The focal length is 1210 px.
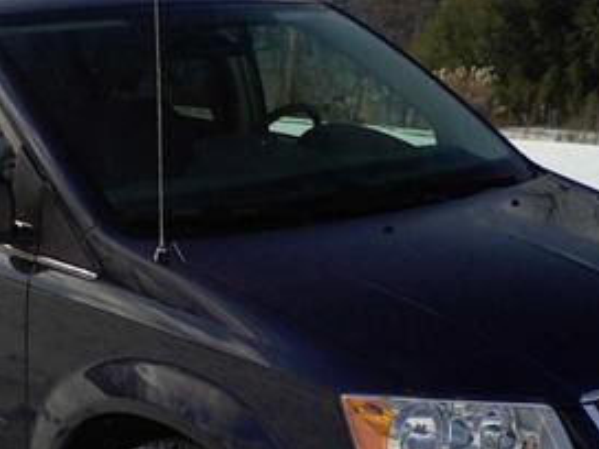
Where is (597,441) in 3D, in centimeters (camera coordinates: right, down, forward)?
(62, 45, 256)

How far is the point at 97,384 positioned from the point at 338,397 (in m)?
0.68

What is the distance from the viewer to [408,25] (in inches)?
1819

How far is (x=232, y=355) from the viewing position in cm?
265

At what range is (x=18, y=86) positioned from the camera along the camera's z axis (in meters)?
3.24

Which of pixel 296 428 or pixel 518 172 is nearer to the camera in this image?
pixel 296 428

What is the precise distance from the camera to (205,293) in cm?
275

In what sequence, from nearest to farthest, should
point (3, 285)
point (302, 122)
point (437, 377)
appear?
point (437, 377) < point (3, 285) < point (302, 122)

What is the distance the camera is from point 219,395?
105 inches

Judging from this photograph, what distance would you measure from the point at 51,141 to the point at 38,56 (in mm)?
362

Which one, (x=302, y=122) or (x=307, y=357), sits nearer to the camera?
(x=307, y=357)

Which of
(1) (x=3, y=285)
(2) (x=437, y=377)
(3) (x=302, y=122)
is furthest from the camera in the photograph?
(3) (x=302, y=122)

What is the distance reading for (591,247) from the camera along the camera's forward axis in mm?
3268

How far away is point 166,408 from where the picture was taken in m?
2.74

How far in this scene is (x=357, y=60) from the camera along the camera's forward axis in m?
4.23

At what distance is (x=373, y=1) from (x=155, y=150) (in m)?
45.8

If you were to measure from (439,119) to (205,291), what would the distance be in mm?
1561

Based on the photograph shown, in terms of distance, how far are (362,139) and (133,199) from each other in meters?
0.92

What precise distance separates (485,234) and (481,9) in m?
18.8

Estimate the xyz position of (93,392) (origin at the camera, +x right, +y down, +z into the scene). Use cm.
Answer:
(-50, 41, 289)

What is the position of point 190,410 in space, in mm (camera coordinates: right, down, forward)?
(-244, 418, 2702)

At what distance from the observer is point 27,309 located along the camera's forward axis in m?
3.06

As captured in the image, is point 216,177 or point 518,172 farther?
point 518,172
